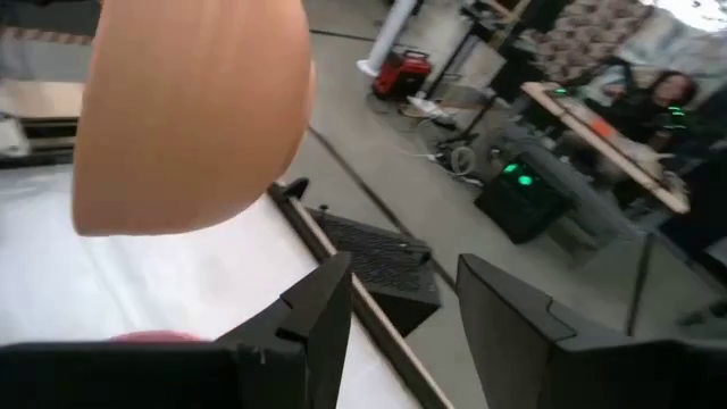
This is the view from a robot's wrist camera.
Need depth of the surface at (610,278) from the camera. (in m)

2.8

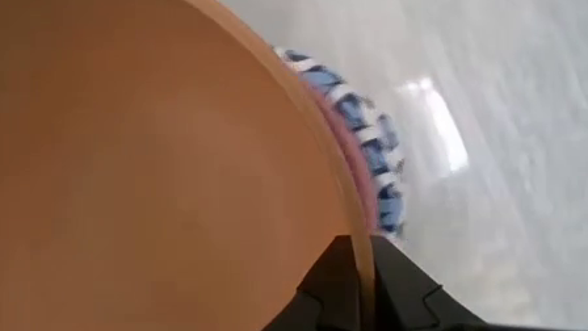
Need depth of the surface at (328,8) from the camera. (in m)

0.3

